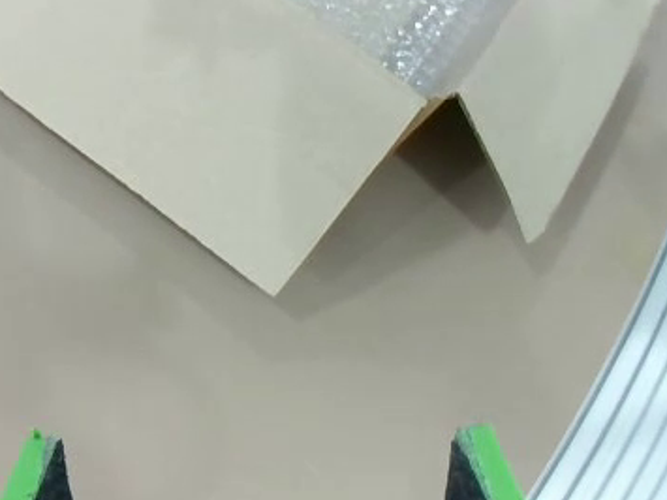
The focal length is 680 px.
Of the two, point (525, 358) and the box at (192, 81), the farther is point (525, 358).
From the viewpoint of this photo, point (393, 399) is 39.7 centimeters away.
In camera coordinates, point (295, 190) has a depth of 34.2 centimeters.
The difference in camera distance, point (455, 421) minus point (121, 132), is 6.1 centimeters.
